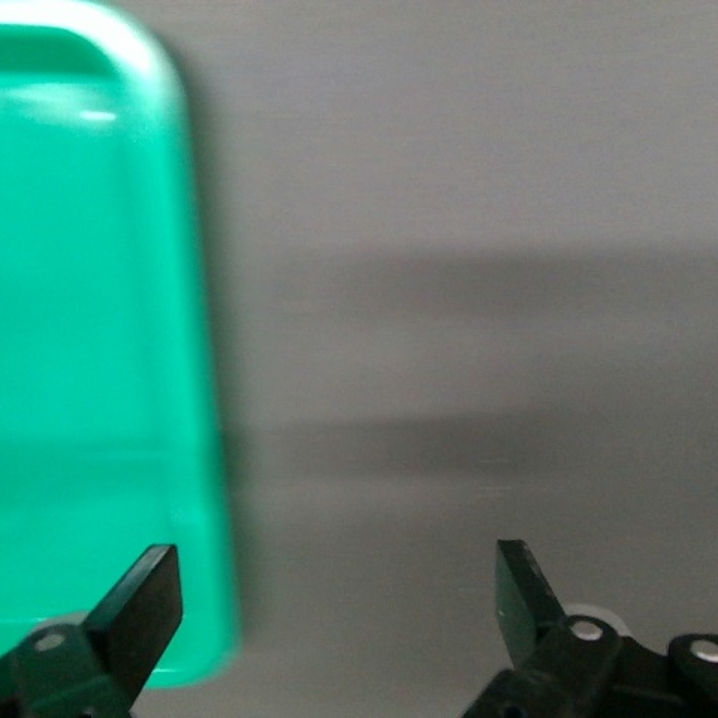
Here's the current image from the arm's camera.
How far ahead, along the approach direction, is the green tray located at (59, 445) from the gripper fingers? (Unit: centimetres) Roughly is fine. ~13 cm.
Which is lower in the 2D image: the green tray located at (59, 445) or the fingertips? The fingertips.
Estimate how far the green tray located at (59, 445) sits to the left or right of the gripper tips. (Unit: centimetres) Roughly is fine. Left 15 cm.
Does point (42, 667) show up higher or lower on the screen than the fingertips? Lower.
